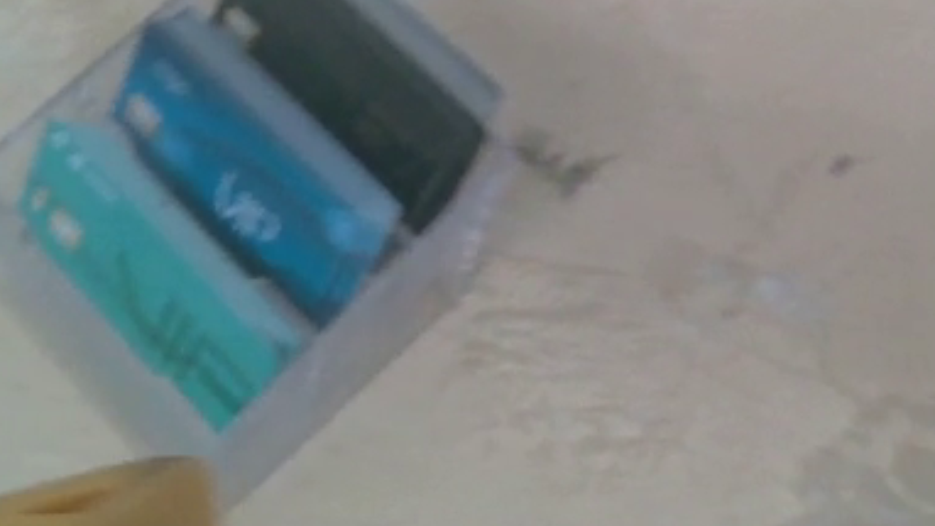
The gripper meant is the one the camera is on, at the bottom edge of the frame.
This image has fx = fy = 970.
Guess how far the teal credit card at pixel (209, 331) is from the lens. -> 0.242 m
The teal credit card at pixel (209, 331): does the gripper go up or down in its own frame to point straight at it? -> down
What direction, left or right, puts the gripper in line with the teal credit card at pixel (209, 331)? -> left
